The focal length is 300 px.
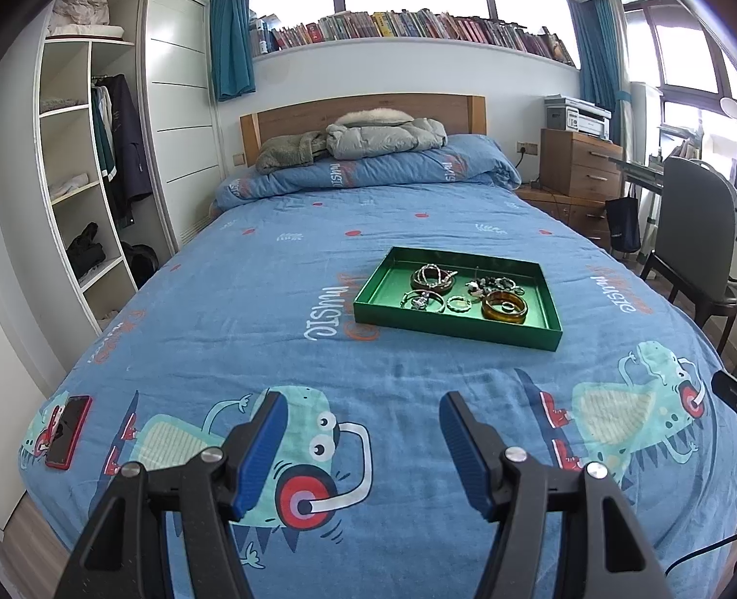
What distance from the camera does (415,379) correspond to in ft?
1.119

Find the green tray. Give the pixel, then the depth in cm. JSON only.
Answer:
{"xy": [538, 337], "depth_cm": 34.9}

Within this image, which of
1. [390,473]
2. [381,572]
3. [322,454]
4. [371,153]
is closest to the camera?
[381,572]

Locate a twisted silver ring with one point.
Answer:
(458,304)

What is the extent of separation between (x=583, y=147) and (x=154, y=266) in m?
2.596

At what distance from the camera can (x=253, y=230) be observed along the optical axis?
92.0 cm

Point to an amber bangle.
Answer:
[505,307]

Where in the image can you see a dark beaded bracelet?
(434,277)

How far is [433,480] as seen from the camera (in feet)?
0.782

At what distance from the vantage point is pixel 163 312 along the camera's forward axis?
54.3 cm

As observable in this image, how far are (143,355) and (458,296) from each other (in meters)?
0.570

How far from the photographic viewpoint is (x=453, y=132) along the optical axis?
5.316 ft

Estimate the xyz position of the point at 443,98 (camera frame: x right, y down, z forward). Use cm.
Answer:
(46.6, -126.5, 151.1)

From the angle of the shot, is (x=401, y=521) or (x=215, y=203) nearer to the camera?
(x=401, y=521)

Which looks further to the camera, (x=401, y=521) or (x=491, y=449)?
(x=401, y=521)

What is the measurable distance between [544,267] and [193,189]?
176.9 centimetres

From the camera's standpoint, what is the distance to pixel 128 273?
3.374 feet

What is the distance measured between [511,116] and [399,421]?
210.9 cm

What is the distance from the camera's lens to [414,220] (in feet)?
2.814

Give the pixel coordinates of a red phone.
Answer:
[69,433]

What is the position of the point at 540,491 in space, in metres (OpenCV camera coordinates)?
(0.045, 0.049, 0.055)

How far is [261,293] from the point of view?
0.549m
